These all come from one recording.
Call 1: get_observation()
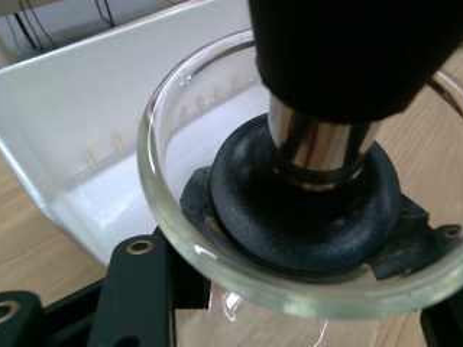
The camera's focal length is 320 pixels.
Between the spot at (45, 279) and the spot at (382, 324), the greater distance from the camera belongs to the spot at (45, 279).
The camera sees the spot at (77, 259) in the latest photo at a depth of twenty-one centimetres.
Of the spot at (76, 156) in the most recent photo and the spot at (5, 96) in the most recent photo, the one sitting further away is the spot at (76, 156) in the most recent photo.
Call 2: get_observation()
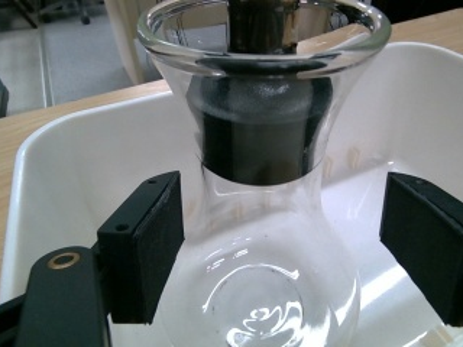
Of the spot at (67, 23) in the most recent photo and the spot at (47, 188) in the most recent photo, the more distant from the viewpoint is the spot at (67, 23) in the most recent photo.
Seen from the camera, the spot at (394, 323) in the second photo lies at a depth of sixteen centimetres.
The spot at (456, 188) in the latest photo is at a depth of twenty centimetres.
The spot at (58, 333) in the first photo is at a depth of six centimetres.
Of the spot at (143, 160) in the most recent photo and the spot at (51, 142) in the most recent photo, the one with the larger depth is the spot at (143, 160) in the most recent photo.
